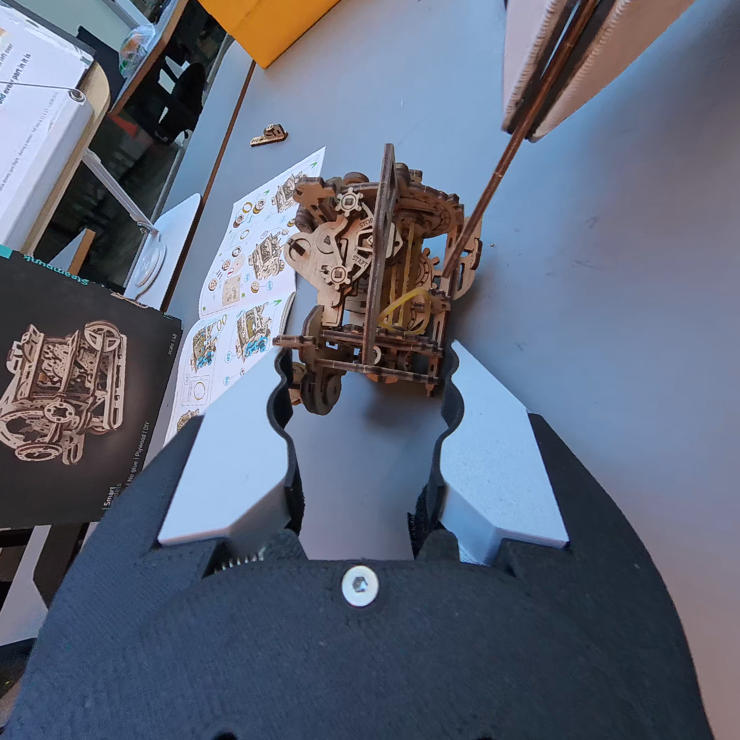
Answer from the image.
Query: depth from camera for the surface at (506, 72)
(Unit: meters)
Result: 0.078 m
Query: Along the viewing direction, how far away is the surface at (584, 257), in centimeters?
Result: 13.2 cm
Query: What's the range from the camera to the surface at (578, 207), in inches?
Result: 5.5 in
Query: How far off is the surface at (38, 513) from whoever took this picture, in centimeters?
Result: 23.2 cm
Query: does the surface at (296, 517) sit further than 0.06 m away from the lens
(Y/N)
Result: Y
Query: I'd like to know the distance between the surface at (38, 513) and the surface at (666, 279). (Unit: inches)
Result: 15.8 in
